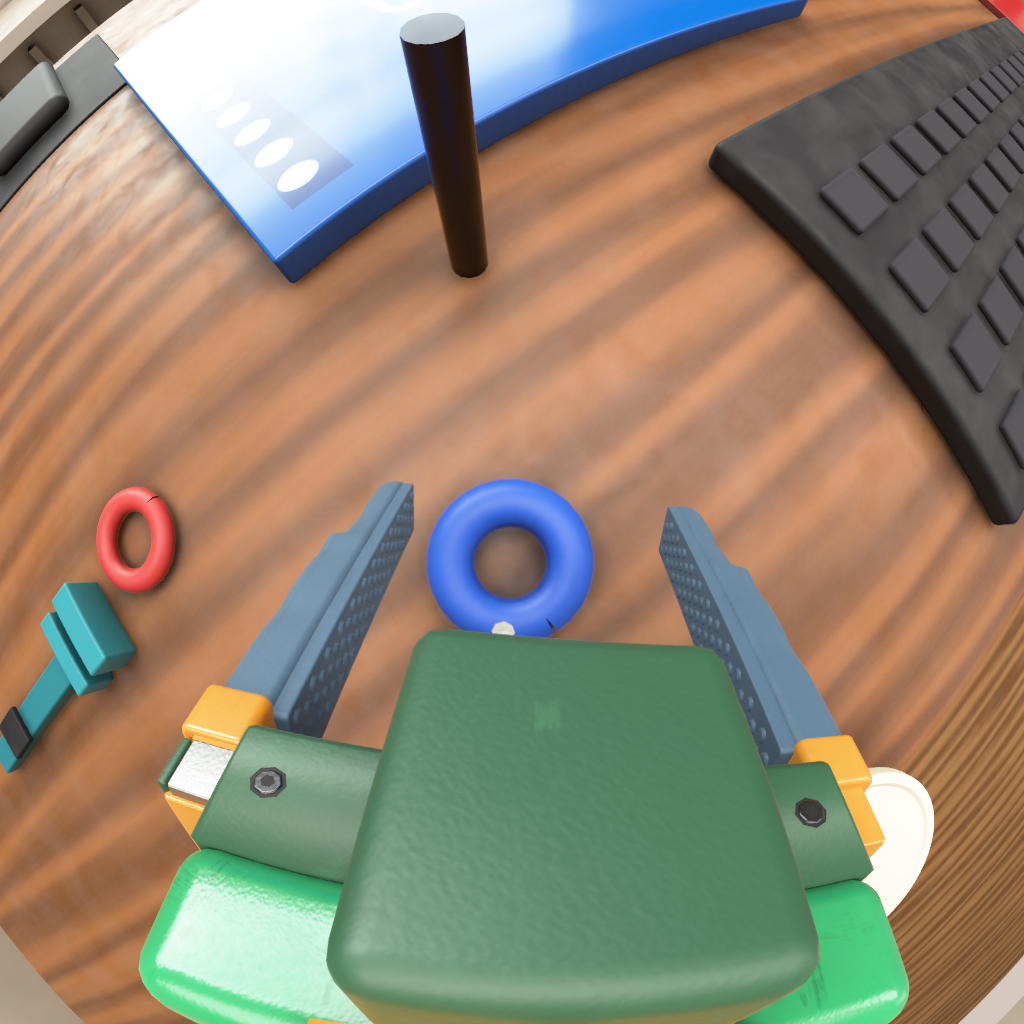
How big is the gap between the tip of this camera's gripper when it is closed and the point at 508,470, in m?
0.08

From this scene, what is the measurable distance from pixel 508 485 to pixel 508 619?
58mm

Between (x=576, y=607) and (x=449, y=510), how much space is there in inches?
2.75

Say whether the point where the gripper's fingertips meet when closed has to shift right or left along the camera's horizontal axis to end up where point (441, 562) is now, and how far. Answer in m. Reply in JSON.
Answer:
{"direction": "left", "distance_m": 0.039}

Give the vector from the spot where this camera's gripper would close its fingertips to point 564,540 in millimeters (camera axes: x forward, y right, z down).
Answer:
(57, 14, 10)

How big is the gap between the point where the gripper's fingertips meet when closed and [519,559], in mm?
80

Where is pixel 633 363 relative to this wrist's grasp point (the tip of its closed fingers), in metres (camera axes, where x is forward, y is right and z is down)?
(0.085, 0.052, -0.076)

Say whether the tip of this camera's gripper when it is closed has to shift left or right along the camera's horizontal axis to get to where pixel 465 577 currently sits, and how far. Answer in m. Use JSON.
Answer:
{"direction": "left", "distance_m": 0.029}

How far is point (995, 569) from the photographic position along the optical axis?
24.2cm

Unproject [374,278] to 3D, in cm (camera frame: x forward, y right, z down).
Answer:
(25.9, -7.4, -12.6)

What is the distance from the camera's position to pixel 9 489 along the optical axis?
252mm

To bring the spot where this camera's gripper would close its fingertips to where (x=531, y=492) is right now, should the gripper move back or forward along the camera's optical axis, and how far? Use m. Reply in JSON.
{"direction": "forward", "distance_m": 0.059}

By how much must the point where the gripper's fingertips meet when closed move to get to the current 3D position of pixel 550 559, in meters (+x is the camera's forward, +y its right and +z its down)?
(0.061, 0.008, 0.019)

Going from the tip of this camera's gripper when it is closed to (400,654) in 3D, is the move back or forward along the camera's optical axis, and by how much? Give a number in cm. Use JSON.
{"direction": "forward", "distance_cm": 7.4}

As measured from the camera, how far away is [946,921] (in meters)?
0.88

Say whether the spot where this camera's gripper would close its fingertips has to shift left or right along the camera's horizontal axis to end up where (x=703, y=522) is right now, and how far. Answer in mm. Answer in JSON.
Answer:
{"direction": "right", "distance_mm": 50}

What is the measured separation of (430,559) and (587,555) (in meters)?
0.07

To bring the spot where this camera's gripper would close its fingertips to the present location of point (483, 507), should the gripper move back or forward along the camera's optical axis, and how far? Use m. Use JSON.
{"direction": "forward", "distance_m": 0.058}

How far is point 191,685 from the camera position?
242 mm

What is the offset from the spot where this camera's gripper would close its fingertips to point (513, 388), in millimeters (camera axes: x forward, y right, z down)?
(84, -8, -62)
